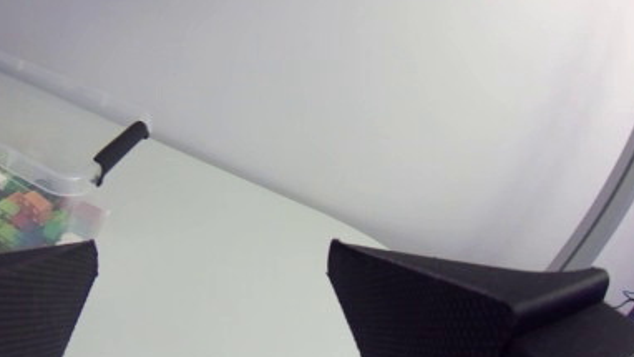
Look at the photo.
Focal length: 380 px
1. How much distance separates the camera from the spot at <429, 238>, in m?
0.835 meters
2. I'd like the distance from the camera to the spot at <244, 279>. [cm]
51.7 centimeters
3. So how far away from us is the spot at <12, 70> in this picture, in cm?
36.3 centimeters
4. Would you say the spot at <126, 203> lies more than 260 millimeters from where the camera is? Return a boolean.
true
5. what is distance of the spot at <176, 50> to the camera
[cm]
64.6 centimeters
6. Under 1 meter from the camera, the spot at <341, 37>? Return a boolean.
true
